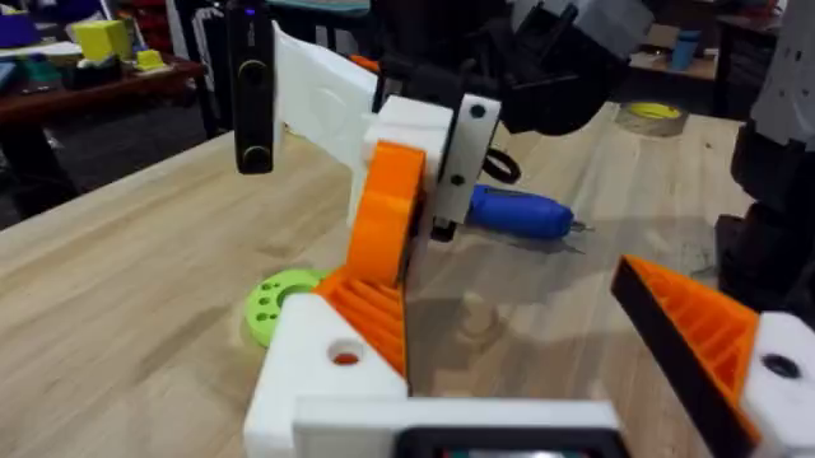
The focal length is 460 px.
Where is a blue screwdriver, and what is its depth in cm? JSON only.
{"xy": [525, 215], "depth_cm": 48.1}
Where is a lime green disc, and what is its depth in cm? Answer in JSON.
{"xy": [296, 280], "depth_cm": 41.3}
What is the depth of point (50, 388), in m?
0.341
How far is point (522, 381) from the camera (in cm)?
34.9
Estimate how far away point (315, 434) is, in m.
0.104
